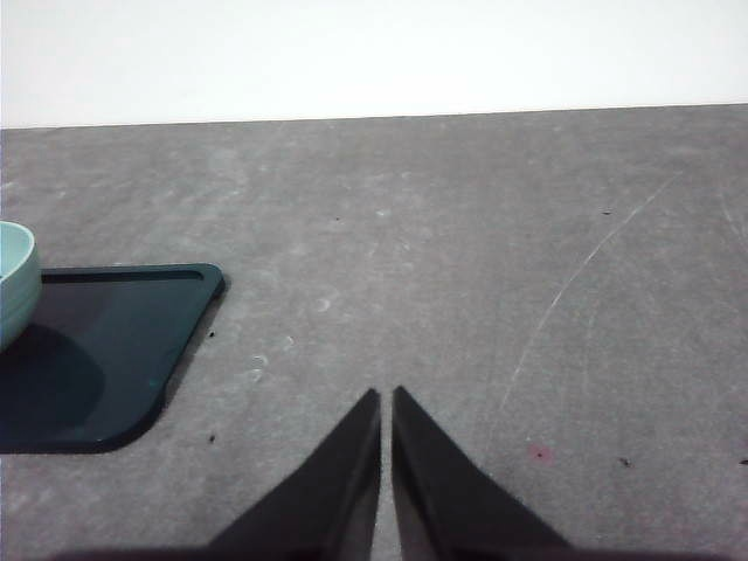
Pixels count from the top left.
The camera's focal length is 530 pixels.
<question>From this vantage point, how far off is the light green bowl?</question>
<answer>Approximately 29.5 centimetres</answer>
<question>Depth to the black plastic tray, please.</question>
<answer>Approximately 31.4 centimetres</answer>
